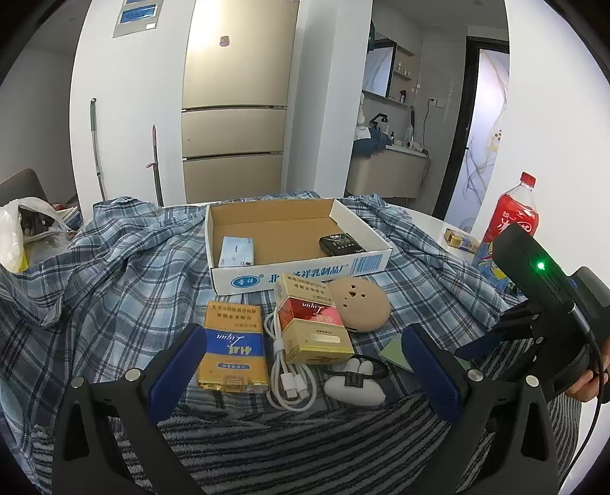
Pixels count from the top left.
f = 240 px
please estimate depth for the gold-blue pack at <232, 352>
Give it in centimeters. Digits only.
17
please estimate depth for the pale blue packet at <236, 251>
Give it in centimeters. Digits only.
28
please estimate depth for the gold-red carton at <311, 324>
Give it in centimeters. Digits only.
19
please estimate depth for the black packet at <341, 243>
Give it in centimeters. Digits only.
34
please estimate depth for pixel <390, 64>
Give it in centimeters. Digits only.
146
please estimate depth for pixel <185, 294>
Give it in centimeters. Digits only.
23
